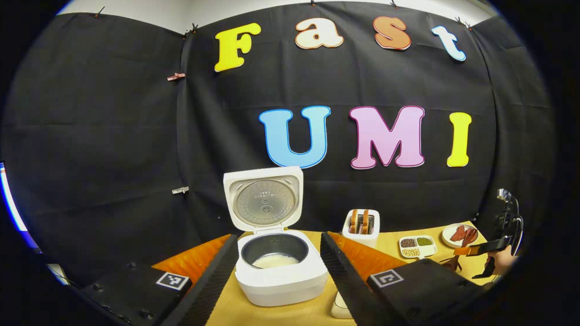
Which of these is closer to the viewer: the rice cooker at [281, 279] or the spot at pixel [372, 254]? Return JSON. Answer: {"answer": "spot at pixel [372, 254]"}
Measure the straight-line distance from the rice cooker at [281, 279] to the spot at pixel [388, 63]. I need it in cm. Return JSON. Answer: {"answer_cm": 100.7}
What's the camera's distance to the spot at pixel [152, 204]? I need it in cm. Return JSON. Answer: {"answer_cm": 75.5}
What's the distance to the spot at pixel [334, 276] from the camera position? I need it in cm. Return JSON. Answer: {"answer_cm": 10.3}
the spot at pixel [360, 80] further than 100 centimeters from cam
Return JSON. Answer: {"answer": false}
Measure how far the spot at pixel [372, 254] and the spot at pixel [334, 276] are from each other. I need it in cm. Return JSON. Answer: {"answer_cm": 3.0}
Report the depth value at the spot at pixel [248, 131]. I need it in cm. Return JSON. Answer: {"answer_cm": 91.1}
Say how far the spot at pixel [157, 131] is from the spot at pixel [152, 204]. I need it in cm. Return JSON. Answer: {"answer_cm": 44.6}
